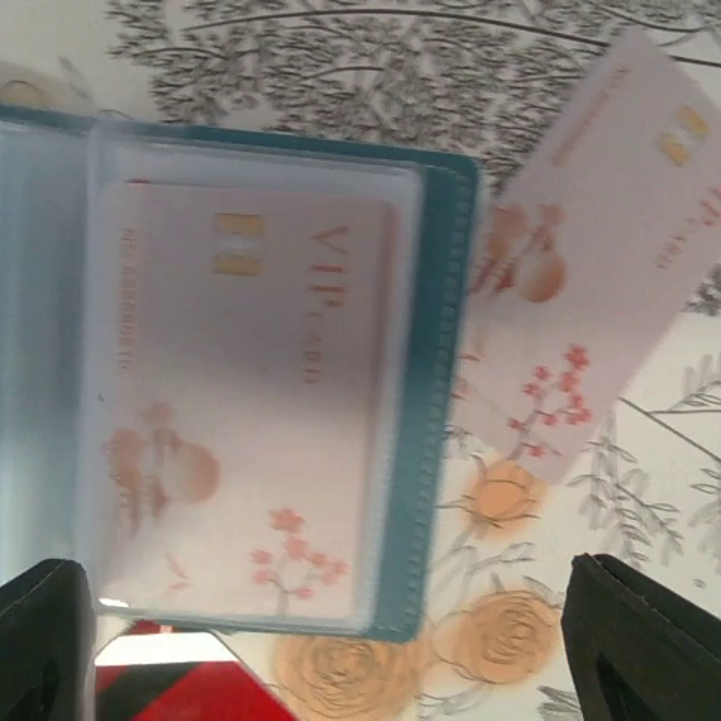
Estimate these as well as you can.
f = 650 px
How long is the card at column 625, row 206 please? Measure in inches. Approx. 3.7in.
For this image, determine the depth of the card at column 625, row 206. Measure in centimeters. Approx. 14.9cm.
